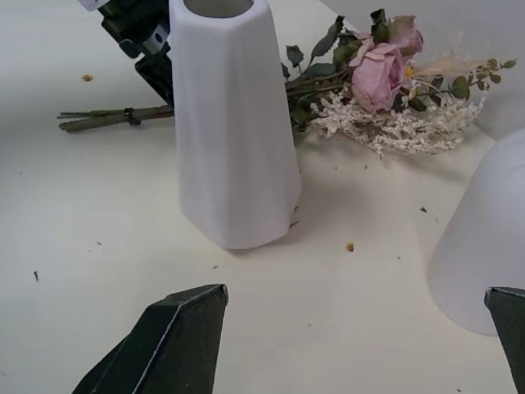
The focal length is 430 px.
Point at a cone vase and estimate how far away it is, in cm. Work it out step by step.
Position in the image: (231, 127)
Opposite edges: (176, 125), (289, 117)
Size in the image = sqrt((289 - 176)^2 + (125 - 117)^2) = 113 px
True size ≈ 5.9 cm
Distance from the camera = focal length * true size / size in the image = 430 * 5.9 / 113 = 22.5 cm
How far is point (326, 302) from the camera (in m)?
0.278
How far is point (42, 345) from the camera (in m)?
0.238
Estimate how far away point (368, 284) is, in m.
0.291
